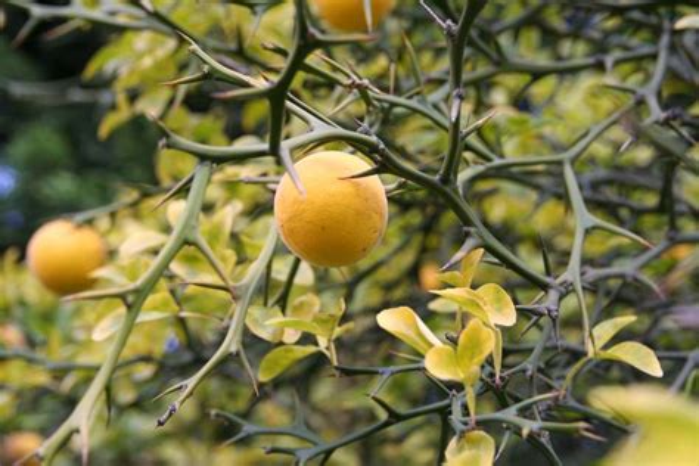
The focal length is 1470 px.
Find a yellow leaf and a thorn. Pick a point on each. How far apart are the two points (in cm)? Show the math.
Yellow leaf: at (407, 328), depth ≈ 53.8 cm
Thorn: at (364, 173), depth ≈ 54.0 cm
Offset in the image plane ≈ 5.9 cm
Depth offset = 54.0 − 53.8 = 0.2 cm
Straight-line distance = √(offset in the image plane² + depth offset²) = √(5.9² + 0.2²) = 5.9 cm
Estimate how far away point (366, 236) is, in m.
0.59
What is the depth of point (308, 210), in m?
0.57
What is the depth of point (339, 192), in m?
0.57
